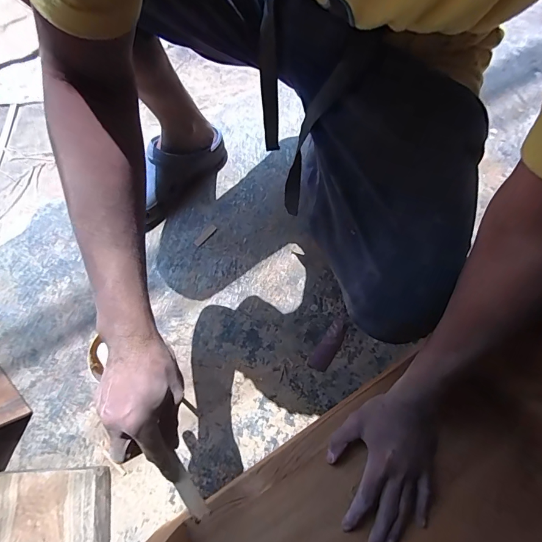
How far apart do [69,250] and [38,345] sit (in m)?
0.187

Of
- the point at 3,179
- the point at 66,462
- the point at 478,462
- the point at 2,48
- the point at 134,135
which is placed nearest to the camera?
the point at 134,135

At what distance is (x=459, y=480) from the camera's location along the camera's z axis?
1.467 ft

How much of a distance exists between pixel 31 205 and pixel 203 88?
19.80 inches

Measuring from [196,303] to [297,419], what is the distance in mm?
272

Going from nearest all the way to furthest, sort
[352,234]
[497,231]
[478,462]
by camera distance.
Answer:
[497,231], [352,234], [478,462]

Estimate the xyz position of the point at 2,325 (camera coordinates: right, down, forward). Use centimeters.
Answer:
(-48.8, 10.1, 64.9)

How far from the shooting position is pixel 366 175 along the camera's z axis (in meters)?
0.411

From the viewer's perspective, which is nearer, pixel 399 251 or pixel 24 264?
pixel 399 251

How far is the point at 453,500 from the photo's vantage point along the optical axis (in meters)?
0.439

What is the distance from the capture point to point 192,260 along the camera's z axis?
0.701 metres

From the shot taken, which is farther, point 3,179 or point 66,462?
point 3,179

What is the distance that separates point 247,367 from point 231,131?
0.508 metres

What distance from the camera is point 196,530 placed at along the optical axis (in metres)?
0.428

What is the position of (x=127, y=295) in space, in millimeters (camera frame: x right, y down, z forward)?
(-139, 25, 350)

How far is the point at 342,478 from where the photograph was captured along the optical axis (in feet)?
1.470

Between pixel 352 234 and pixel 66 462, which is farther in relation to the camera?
pixel 66 462

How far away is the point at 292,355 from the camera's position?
63.9 centimetres

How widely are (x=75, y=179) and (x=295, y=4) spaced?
0.298 metres

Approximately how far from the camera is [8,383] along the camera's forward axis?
0.614m

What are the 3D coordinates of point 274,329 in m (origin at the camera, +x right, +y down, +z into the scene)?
(0.005, 0.108, 0.654)

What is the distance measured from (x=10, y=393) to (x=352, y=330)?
1.980ft

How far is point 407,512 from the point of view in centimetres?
42.1
